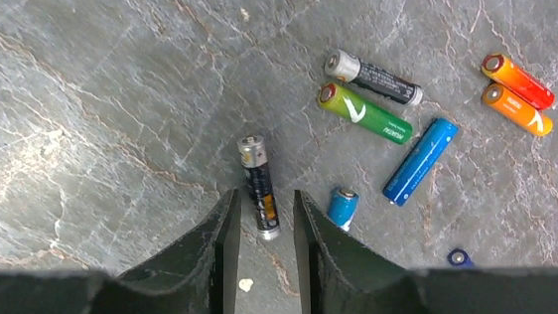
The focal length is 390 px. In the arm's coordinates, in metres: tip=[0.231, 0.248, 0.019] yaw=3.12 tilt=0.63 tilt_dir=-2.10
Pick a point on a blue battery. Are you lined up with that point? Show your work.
Blue battery: at (439, 134)
Going straight down, the gripper lands at: (265, 198)
Error right in the picture: about 0.079 m
Error up in the picture: about 0.018 m
Picture right, in the arm's axes = (cos(yaw), sin(yaw)) = (cos(3.12), sin(3.12)) = (-1.000, 0.022)
Picture up, in the arm's axes = (-sin(yaw), cos(yaw)) = (-0.022, -1.000)
Move = error right * picture right + error up * picture up = 0.079 * (-1.000, 0.022) + 0.018 * (-0.022, -1.000) = (-0.079, -0.016) m
Target = tip + move = (0.231, 0.248) + (-0.079, -0.016) = (0.152, 0.232) m
Distance to move = sqrt((-0.079)^2 + (-0.016)^2) = 0.081 m
Lined up (within 0.02 m)? 0.081 >= 0.02, so no
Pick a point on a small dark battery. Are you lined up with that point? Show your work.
Small dark battery: at (251, 149)
Going straight down, the gripper lands at: (265, 198)
Error right in the picture: about -0.004 m
Error up in the picture: about 0.020 m
Picture right, in the arm's axes = (cos(yaw), sin(yaw)) = (cos(3.12), sin(3.12)) = (-1.000, 0.022)
Picture up, in the arm's axes = (-sin(yaw), cos(yaw)) = (-0.022, -1.000)
Move = error right * picture right + error up * picture up = -0.004 * (-1.000, 0.022) + 0.020 * (-0.022, -1.000) = (0.004, -0.020) m
Target = tip + move = (0.231, 0.248) + (0.004, -0.020) = (0.235, 0.228) m
Distance to move = sqrt(0.004^2 + (-0.020)^2) = 0.02040 m
Lined up (within 0.02 m)? 0.02040 >= 0.02, so no
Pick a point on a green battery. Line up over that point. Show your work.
Green battery: at (336, 99)
Going straight down, the gripper lands at: (265, 198)
Error right in the picture: about 0.026 m
Error up in the picture: about 0.037 m
Picture right, in the arm's axes = (cos(yaw), sin(yaw)) = (cos(3.12), sin(3.12)) = (-1.000, 0.022)
Picture up, in the arm's axes = (-sin(yaw), cos(yaw)) = (-0.022, -1.000)
Move = error right * picture right + error up * picture up = 0.026 * (-1.000, 0.022) + 0.037 * (-0.022, -1.000) = (-0.027, -0.036) m
Target = tip + move = (0.231, 0.248) + (-0.027, -0.036) = (0.204, 0.212) m
Distance to move = sqrt((-0.027)^2 + (-0.036)^2) = 0.045 m
Lined up before the move (within 0.02 m)? 0.045 >= 0.02, so no
